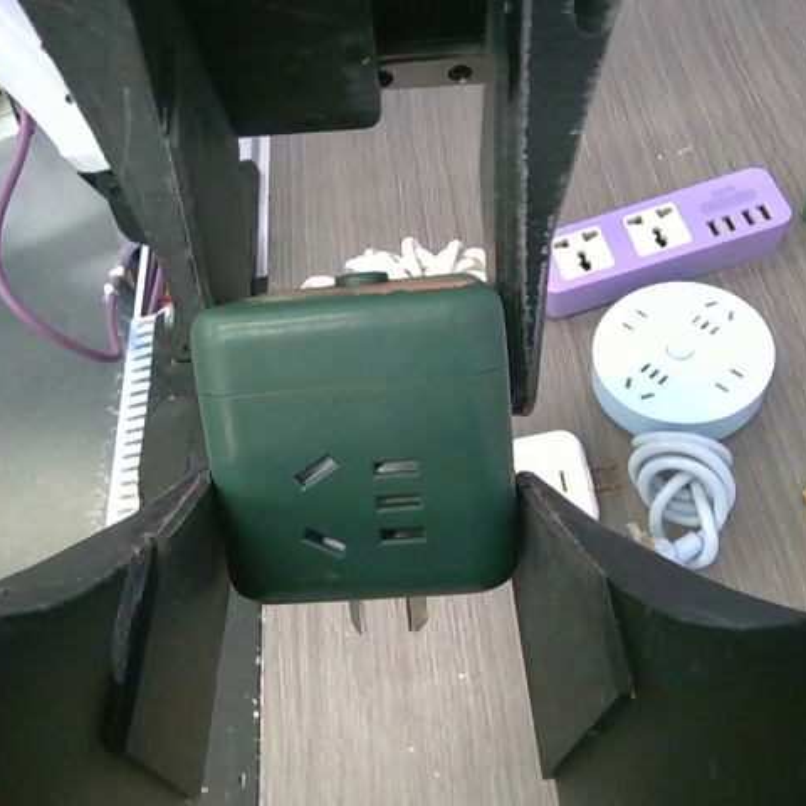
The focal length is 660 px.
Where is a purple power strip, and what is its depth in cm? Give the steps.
Location: (706, 227)
Edges: (649, 199), (675, 279)
Size in pixels = √((675 - 649)² + (279 - 199)²) = 84 px
Real size ≈ 5.5 cm
Depth = focal length · real size / size in pixels = 660 · 5.5 / 84 = 43.2 cm
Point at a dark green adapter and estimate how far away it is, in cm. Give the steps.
Location: (355, 398)
Edges: (207, 447), (509, 426)
Size in pixels = √((509 - 207)² + (447 - 426)²) = 303 px
Real size ≈ 5.4 cm
Depth = focal length · real size / size in pixels = 660 · 5.4 / 303 = 11.8 cm
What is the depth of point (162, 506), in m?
0.11
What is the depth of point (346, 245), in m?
0.53
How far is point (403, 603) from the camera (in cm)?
40.2
